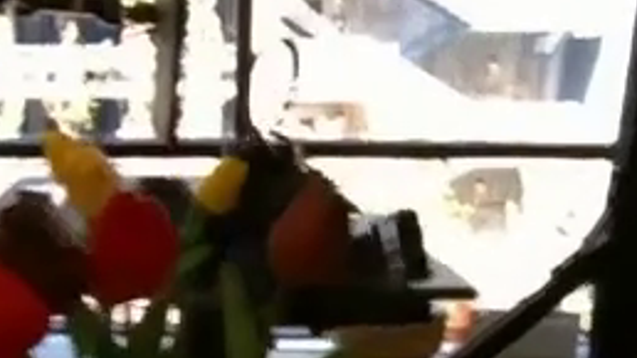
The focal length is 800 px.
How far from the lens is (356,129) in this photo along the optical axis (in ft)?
12.19

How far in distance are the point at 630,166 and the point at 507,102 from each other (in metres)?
3.09

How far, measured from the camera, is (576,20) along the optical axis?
377.6 cm

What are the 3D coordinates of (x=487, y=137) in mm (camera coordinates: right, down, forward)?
(712, -169, 3798)

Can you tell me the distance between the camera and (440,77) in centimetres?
373.4

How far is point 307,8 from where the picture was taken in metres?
3.62

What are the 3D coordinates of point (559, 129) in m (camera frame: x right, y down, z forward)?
(1.011, -0.196, 3.835)

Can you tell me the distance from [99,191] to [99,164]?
2.3cm

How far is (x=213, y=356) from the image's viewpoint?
74.8 centimetres

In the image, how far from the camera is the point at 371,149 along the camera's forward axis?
3.74 m

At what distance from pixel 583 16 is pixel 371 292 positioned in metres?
3.44

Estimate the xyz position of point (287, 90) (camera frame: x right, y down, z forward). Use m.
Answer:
(-0.151, -0.385, 3.654)

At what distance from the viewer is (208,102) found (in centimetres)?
362.1

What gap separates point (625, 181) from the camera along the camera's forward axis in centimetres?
76.0

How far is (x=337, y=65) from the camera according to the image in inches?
144.38

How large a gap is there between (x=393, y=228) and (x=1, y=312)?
45.6cm
